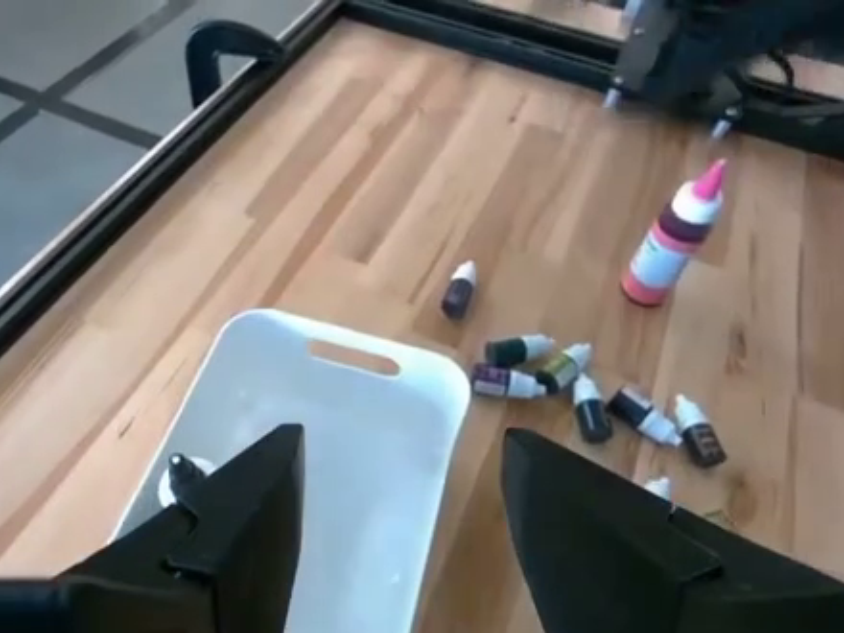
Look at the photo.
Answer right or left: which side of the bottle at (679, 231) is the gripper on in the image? left
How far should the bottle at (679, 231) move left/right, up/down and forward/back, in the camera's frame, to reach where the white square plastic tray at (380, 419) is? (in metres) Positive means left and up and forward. 0.20, -0.12, -0.02
